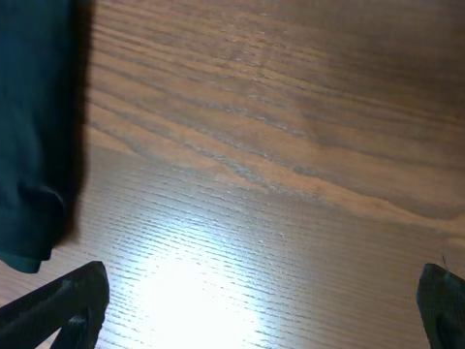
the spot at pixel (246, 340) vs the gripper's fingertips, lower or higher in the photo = lower
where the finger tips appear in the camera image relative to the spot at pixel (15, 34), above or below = below
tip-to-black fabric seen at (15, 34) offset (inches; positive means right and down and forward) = -8, -3, 8
